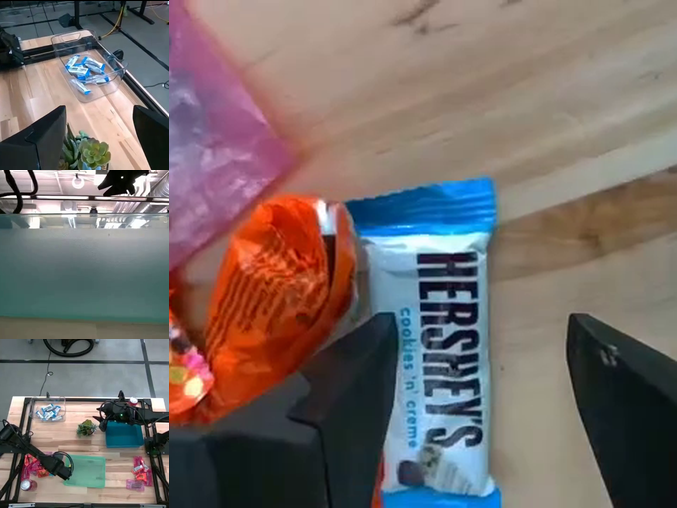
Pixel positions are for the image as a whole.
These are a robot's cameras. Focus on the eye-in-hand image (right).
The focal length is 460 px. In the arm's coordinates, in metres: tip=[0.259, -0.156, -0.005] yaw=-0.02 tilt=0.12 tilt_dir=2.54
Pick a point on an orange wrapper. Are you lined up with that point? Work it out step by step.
Orange wrapper: pixel (267, 305)
Spot straight below the gripper: (488, 331)
Error right in the image ~ -0.048 m
Error up in the image ~ 0.011 m
Image right, in the arm's axes = (cos(yaw), sin(yaw)) = (cos(-0.02), sin(-0.02)) = (1.000, -0.020)
Image up, in the arm's axes = (-sin(yaw), cos(yaw)) = (0.020, 1.000)
Move = error right * image right + error up * image up = -0.048 * (1.000, -0.020) + 0.011 * (0.020, 1.000) = (-0.048, 0.012) m
New position = tip + move = (0.259, -0.156) + (-0.048, 0.012) = (0.211, -0.144) m
Length of the move = sqrt((-0.048)**2 + 0.012**2) = 0.049 m
Lined up (within 0.02 m)? 0.049 >= 0.02, so no
